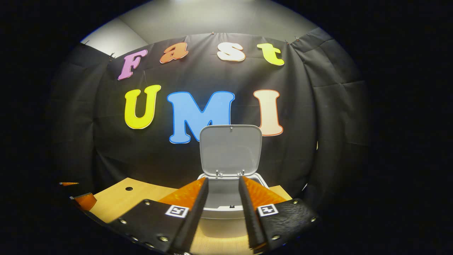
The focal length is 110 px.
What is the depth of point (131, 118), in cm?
51.2
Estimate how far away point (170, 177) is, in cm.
56.6
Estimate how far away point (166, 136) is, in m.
0.552
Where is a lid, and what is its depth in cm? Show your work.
Position in the image: (230, 142)
Edges: (200, 150), (260, 150)
Apparent span = 260 - 200 = 60 px
Actual span ≈ 19.6 cm
Distance from the camera = focal length × actual span / apparent span = 110 × 19.6 / 60 = 35.9 cm
